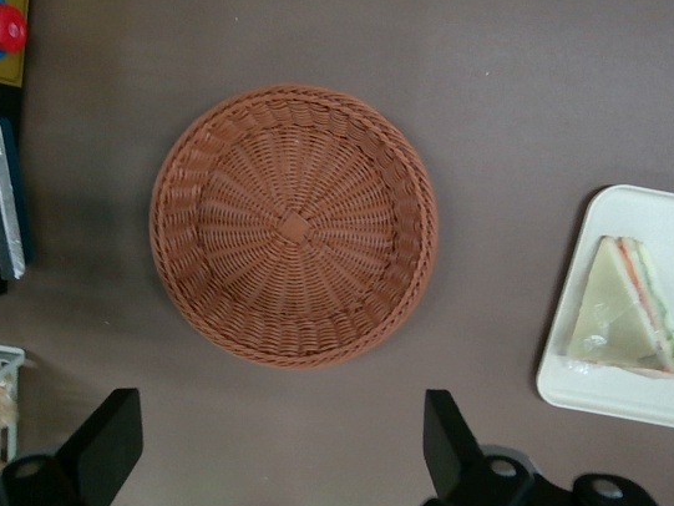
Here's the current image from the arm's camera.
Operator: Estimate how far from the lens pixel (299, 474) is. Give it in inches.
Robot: 24.3 in.
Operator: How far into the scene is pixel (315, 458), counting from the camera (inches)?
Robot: 24.0 in.
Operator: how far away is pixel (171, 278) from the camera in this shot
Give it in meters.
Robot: 0.500 m.
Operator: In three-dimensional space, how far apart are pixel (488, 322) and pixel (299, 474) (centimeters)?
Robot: 30.5 cm.
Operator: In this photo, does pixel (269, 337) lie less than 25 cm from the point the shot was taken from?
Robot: No.
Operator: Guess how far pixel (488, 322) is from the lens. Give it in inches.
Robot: 22.3 in.
